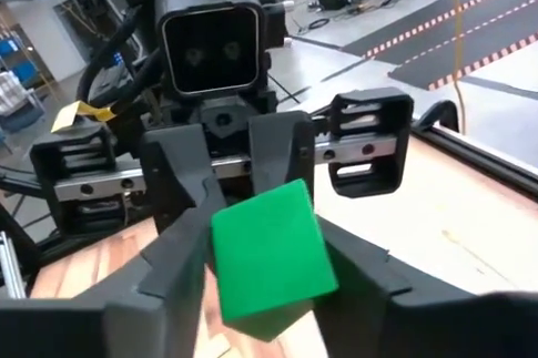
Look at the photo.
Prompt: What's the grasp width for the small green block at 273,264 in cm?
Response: 2.9 cm

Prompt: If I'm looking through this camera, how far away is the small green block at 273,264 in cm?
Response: 9.0 cm

